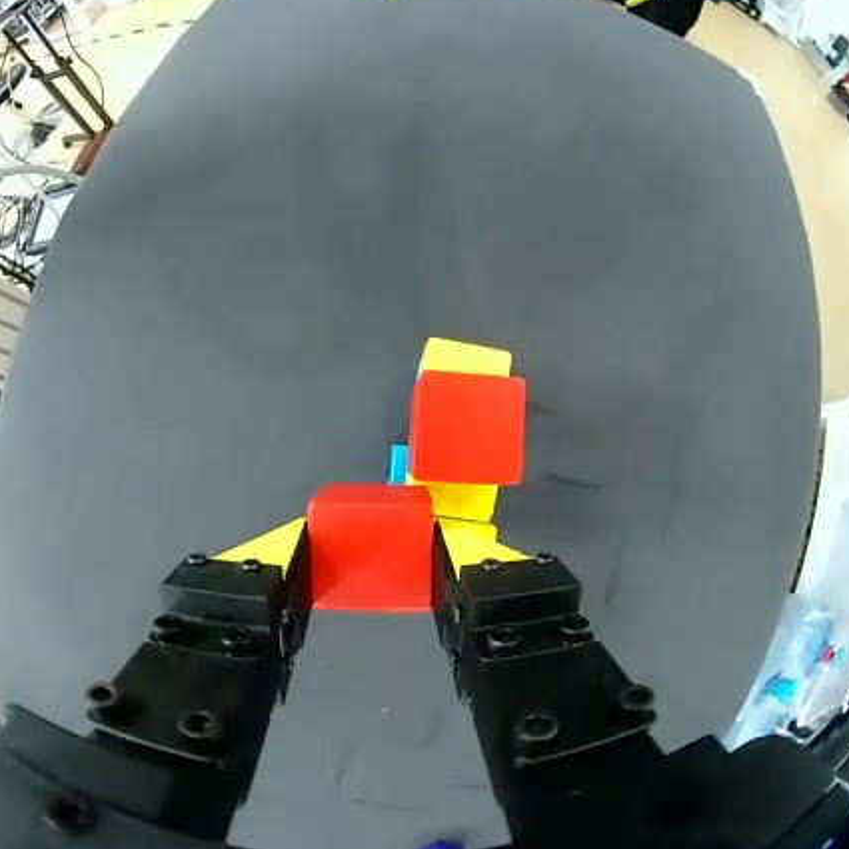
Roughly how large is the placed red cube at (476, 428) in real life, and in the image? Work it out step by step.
Physical span ~ 3.1 cm
Endpoints: (409, 426), (523, 430)
Span in the image = sqrt((523 - 409)**2 + (430 - 426)**2) = 114 px
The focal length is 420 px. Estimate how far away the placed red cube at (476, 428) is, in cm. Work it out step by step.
Depth = focal length * physical span / span in the image = 420 * 3.1 / 114 = 11.4 cm
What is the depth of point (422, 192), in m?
0.254
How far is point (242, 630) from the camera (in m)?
0.066
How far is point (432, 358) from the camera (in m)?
0.145
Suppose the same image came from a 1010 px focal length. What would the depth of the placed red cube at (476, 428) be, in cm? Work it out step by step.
Depth = focal length * physical span / span in the image = 1010 * 3.1 / 114 = 27.5 cm
